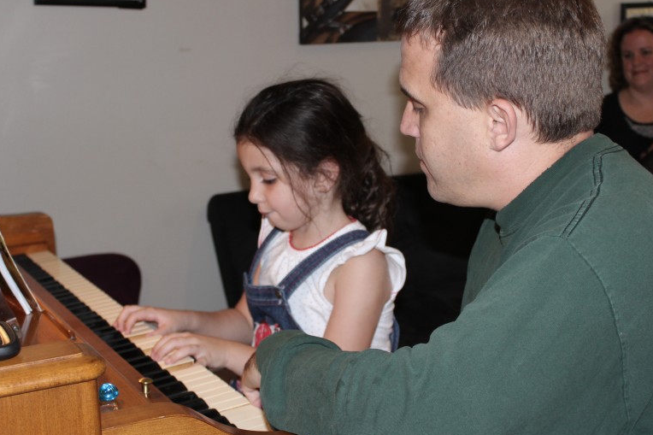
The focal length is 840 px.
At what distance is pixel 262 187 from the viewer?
1753 millimetres

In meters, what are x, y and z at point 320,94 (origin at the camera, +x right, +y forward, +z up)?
(-0.01, 1.83, 0.27)

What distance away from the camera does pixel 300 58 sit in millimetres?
3251

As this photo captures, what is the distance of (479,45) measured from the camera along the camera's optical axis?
1.04 metres

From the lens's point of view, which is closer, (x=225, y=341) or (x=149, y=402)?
(x=149, y=402)

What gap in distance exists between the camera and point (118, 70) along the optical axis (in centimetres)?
291

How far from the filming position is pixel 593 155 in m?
1.04

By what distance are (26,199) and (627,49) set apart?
2.56 metres

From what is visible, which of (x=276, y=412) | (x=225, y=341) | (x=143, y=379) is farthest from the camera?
(x=225, y=341)

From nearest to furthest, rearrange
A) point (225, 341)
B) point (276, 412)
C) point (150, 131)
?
point (276, 412)
point (225, 341)
point (150, 131)

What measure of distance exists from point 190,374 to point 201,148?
5.74 feet

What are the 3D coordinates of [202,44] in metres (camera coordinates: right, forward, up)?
(-0.45, 3.05, 0.63)

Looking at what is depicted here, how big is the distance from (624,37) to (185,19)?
1.95 metres

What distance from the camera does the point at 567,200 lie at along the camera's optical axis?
100cm

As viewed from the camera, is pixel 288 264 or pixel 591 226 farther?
pixel 288 264

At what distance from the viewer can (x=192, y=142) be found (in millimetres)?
3105

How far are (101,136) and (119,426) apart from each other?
2.03 metres

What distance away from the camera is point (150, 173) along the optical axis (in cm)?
305

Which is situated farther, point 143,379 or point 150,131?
point 150,131

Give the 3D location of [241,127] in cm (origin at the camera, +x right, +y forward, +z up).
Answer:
(-18, 183, 19)

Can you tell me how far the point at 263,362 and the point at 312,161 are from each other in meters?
0.74

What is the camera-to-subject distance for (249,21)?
10.3ft

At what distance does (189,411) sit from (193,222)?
6.92ft
